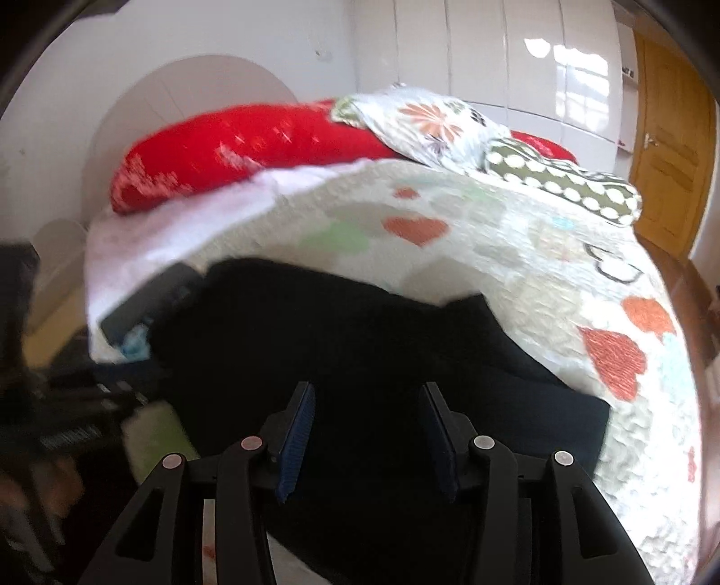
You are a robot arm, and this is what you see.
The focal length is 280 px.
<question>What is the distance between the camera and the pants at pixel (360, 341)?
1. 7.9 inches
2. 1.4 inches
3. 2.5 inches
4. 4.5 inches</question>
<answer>1</answer>
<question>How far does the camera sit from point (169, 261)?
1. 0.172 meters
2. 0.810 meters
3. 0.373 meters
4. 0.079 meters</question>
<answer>3</answer>
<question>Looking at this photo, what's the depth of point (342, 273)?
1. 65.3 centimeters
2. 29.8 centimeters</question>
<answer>2</answer>
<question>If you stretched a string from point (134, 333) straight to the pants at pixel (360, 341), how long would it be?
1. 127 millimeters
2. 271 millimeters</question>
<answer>2</answer>
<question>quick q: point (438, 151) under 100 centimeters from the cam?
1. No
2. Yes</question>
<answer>2</answer>
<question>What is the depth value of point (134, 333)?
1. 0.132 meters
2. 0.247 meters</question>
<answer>2</answer>
